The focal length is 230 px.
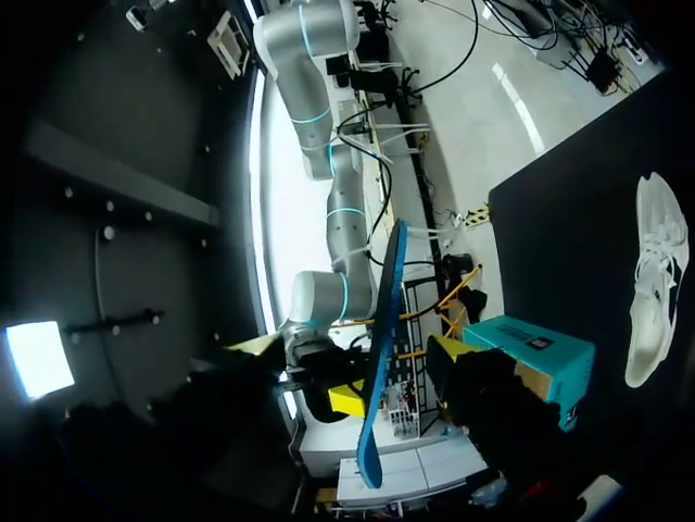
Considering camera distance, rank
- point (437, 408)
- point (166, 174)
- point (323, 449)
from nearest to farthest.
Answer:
point (166, 174)
point (323, 449)
point (437, 408)

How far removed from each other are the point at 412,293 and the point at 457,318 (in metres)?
0.784

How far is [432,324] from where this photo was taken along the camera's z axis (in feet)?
9.776

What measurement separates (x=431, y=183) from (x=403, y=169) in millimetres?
551

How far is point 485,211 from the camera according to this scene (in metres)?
1.793

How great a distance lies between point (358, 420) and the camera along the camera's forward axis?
10.167ft

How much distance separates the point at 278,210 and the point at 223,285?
137.6cm

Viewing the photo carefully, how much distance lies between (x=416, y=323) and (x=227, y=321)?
273.0 centimetres

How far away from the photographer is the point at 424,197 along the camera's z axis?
10.454ft

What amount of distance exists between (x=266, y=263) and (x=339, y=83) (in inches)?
102.65

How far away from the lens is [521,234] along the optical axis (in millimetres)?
486

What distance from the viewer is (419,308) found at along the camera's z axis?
3.047 m

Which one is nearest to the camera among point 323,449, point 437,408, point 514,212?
point 514,212

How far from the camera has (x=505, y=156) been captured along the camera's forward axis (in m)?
1.310

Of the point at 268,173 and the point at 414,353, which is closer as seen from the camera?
the point at 414,353

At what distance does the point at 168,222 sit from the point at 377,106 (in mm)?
3322

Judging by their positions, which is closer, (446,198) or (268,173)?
(446,198)

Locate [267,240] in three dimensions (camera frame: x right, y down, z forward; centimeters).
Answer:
(-121.1, -21.1, 309.7)

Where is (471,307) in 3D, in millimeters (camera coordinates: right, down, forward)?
(1234, 534, 2103)

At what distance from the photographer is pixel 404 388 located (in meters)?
2.739

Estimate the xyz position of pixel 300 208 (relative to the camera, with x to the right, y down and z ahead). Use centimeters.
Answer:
(-74.2, -67.0, 313.0)

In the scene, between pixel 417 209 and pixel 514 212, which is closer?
pixel 514 212

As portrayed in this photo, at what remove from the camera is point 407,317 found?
2.346 meters
